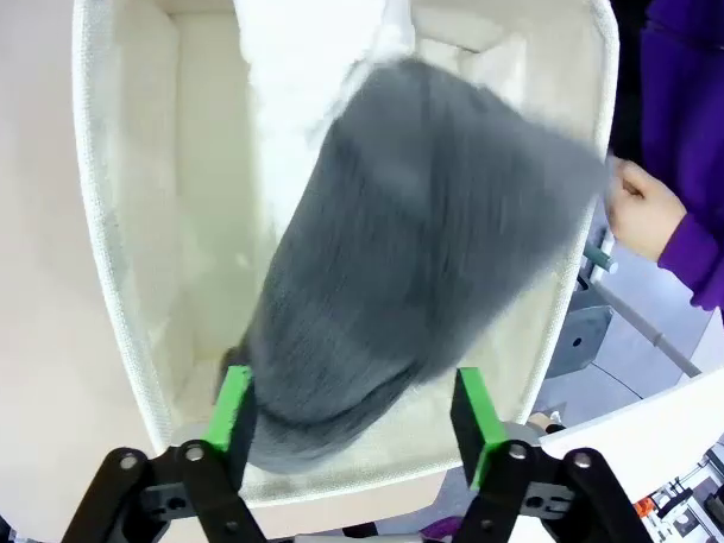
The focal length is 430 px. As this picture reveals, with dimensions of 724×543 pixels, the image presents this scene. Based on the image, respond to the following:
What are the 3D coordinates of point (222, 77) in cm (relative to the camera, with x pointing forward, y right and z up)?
(23.1, -8.3, 11.6)

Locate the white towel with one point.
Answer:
(320,40)

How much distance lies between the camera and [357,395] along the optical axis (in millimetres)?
166

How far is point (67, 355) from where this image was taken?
28.1 centimetres

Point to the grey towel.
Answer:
[421, 237]

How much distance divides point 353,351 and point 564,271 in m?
0.135

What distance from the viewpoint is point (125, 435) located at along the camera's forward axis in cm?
33.1

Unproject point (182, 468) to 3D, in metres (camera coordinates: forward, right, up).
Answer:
(0.087, -0.042, -0.045)

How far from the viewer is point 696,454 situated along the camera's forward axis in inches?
42.80

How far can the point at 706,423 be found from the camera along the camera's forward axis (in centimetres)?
92.6

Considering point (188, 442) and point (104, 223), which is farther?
point (104, 223)

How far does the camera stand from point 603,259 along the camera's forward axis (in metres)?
1.507

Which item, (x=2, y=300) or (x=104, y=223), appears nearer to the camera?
(x=104, y=223)

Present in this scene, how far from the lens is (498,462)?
3.85 inches

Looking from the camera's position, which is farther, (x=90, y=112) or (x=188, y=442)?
(x=90, y=112)

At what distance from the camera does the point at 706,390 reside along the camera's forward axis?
75.8cm

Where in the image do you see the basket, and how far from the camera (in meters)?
(101, 225), 0.135 meters

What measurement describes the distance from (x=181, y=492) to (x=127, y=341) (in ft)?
0.310

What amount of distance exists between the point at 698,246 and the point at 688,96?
154mm

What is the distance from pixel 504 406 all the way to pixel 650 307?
2146 mm
